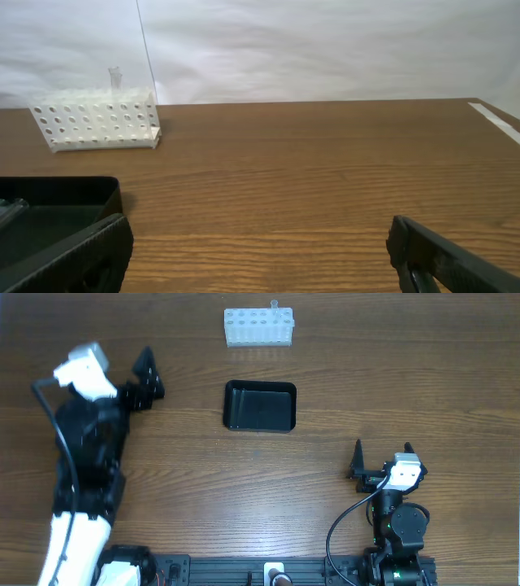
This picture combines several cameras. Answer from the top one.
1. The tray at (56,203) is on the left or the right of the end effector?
left
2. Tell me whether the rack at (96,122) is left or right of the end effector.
left
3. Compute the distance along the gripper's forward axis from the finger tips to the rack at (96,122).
0.336 m
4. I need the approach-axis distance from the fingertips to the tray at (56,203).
0.193 m
